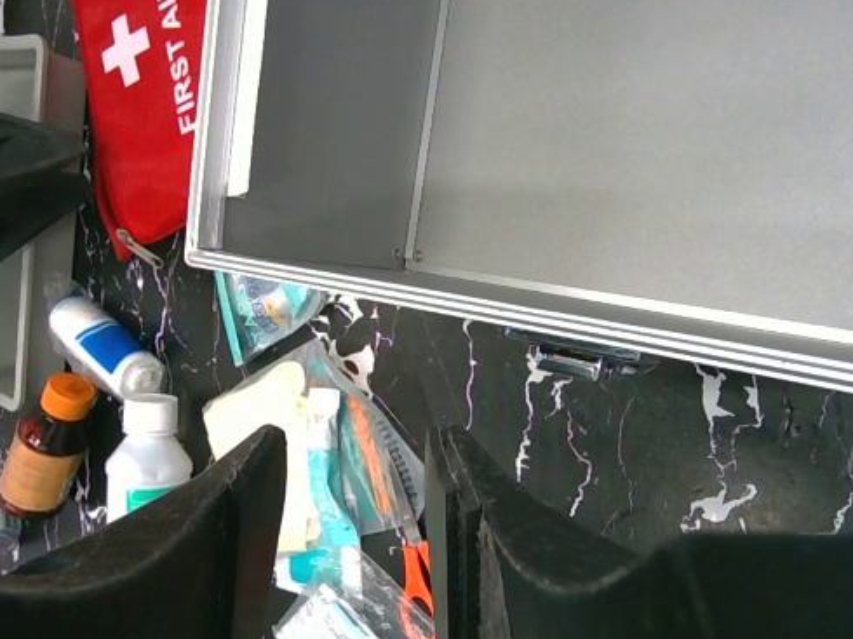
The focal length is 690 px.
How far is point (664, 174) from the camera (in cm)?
23.9
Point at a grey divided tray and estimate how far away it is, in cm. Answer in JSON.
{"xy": [665, 145], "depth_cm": 23.7}
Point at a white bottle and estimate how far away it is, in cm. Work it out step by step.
Pixel: (148, 465)
Opposite edges: (108, 459), (188, 456)
Size in pixels = sqrt((188 - 108)**2 + (459 - 456)**2) = 80 px
Physical size ~ 4.2 cm
Depth = focal length * physical size / size in pixels = 690 * 4.2 / 80 = 36.2 cm
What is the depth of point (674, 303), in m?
0.240
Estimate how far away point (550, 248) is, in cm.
26.4
